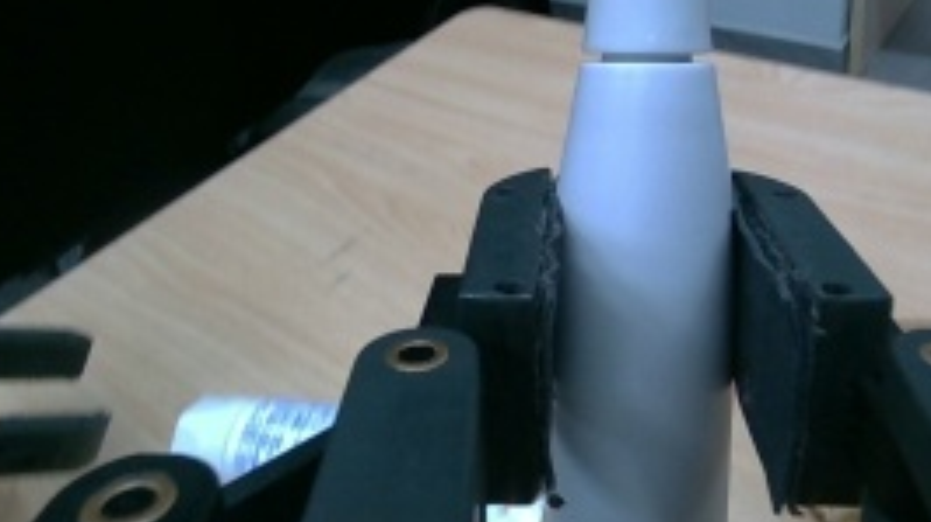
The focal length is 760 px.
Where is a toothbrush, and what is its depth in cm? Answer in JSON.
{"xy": [638, 239], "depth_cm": 9.0}
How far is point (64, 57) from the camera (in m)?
1.044
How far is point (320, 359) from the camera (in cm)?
38.0
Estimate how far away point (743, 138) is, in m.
0.469
